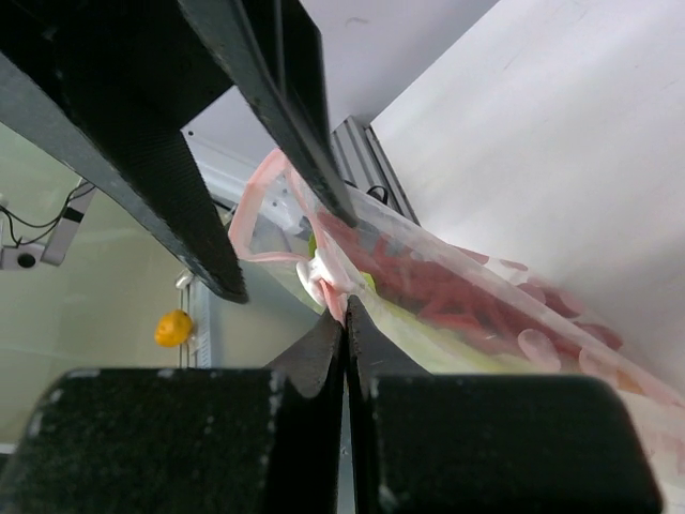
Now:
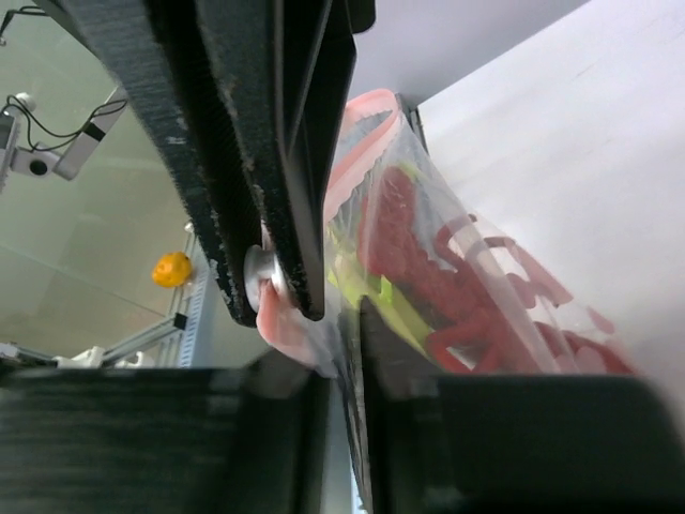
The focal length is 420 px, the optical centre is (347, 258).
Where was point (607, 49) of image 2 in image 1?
[525, 40]
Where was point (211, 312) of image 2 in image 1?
[218, 360]
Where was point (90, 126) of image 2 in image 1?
[68, 211]
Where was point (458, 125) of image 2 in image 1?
[411, 133]
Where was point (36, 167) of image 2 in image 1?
[25, 261]
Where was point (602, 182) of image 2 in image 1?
[550, 157]
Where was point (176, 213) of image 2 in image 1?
[160, 274]
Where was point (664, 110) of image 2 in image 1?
[586, 84]
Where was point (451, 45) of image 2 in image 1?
[386, 63]
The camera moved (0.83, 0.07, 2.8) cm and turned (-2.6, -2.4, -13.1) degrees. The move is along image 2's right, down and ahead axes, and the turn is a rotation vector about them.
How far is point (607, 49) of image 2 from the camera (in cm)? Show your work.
Match in image 1: (525, 40)
Lens distortion: small
Corrected for the turn = (525, 40) rotated by (2.6, 2.4, 13.1) degrees = (600, 61)
Disparity in y = 61 - 49 = 12 px
Pixels from centre = 61 - 258 = -197 px
Depth = (focal length · move down - pixels from centre · move ahead) / disparity = (420 · 0.07 - (-197) · 2.8) / 12 = (29.4 - (-551.6)) / 12 = 581 / 12 = 48.4 cm
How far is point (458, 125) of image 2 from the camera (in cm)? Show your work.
Match in image 1: (411, 133)
Lens distortion: small
Corrected for the turn = (411, 133) rotated by (2.6, 2.4, 13.1) degrees = (460, 131)
Disparity in y = 131 - 125 = 6 px, too small to triangulate
Depth by eye ≈ 58.2 cm
